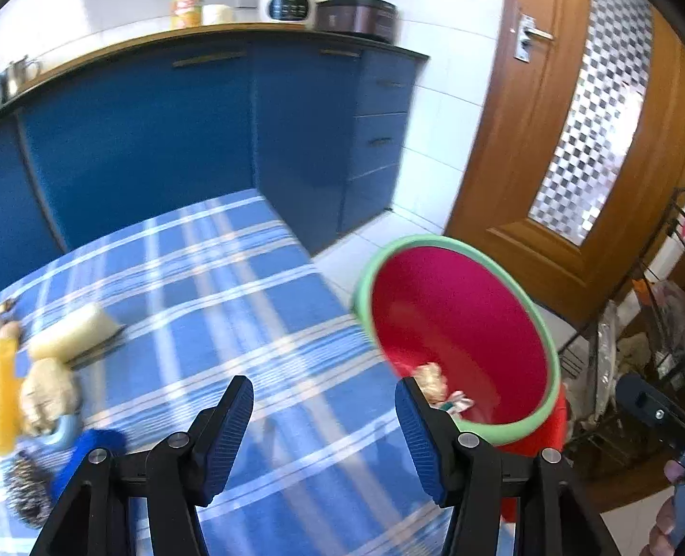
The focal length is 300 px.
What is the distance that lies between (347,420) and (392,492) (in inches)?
2.24

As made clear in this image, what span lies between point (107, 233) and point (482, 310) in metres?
0.66

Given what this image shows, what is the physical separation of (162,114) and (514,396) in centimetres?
72.2

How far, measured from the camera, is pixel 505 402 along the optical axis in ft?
1.09

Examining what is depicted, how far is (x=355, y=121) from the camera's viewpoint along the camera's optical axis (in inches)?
33.79

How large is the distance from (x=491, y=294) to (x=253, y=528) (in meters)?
0.37

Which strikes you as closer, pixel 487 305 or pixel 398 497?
pixel 398 497

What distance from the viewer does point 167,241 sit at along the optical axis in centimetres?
28.6

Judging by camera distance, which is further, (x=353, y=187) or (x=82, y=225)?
(x=353, y=187)

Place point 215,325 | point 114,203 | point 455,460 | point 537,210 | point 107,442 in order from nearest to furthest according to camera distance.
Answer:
point 455,460, point 107,442, point 215,325, point 114,203, point 537,210

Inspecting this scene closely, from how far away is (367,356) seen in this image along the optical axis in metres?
0.21

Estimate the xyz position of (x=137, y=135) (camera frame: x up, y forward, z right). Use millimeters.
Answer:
(266, 388, -357)

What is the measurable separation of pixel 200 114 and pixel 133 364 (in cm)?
50.4

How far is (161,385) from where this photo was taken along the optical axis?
6.74 inches

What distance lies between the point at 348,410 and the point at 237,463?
0.08 metres

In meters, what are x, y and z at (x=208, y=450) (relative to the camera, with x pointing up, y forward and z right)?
(-0.047, 0.065, -0.037)

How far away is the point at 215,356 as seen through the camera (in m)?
0.20

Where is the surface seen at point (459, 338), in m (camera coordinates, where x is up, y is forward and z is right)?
(-0.091, 0.427, 0.183)

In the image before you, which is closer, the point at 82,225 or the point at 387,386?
the point at 387,386

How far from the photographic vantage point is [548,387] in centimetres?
23.6

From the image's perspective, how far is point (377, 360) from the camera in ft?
0.69

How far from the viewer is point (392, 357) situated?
0.49 meters

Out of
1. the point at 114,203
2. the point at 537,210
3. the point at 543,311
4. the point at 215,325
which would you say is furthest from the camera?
the point at 543,311
